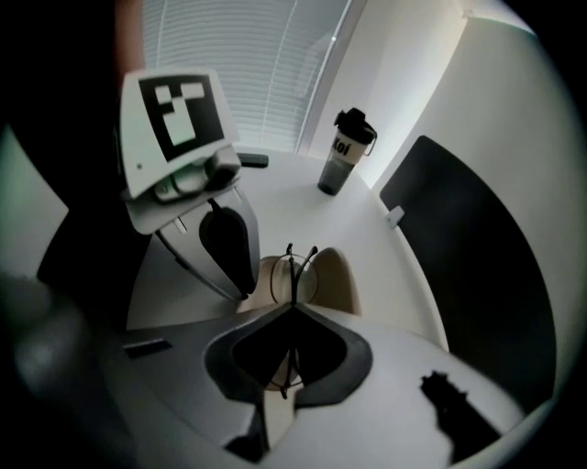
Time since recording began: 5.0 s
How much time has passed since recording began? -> 5.0 s
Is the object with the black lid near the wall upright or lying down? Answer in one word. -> Upright
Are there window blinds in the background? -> Yes, there are.
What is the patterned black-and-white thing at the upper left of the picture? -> It is a square printed marker on a white part of the gripper.
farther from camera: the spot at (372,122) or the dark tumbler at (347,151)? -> My answer is the spot at (372,122).
